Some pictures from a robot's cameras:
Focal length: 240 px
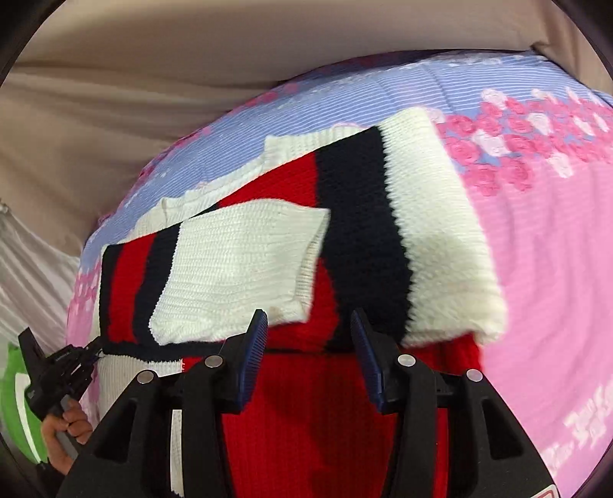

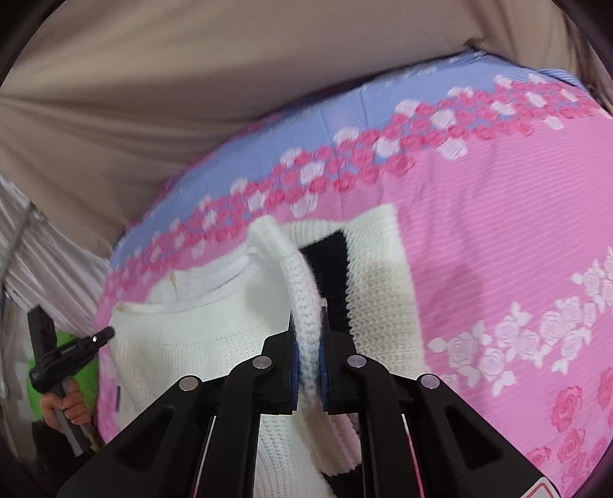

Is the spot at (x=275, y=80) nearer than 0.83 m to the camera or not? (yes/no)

Yes.

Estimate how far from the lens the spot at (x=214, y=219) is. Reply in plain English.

Depth: 0.371 m.

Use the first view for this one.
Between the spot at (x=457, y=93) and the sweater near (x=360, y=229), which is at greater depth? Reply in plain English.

The more distant is the spot at (x=457, y=93).

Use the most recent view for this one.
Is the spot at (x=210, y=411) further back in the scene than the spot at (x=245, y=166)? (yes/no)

No.

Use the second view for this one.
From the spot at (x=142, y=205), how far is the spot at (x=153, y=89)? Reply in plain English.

It's about 0.480 m.

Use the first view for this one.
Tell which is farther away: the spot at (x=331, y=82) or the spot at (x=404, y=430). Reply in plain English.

The spot at (x=331, y=82) is farther.

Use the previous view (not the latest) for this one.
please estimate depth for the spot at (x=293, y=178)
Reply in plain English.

Around 0.198 m.

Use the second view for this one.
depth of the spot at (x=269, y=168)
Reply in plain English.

It's roughly 0.354 m from the lens.

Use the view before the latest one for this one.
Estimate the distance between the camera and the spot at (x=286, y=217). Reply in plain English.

0.183 m or so.

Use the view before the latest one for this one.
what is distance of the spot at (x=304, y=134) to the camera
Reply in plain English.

It's 0.245 m away.

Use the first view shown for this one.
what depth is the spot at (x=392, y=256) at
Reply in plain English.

0.135 m, roughly.

